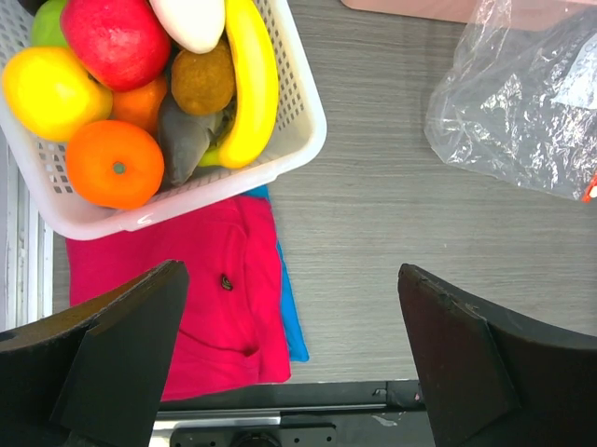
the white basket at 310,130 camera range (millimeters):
340
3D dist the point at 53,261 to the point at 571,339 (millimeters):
480
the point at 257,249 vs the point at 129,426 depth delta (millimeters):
303
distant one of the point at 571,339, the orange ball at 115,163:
orange ball at 115,163
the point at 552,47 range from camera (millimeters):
480
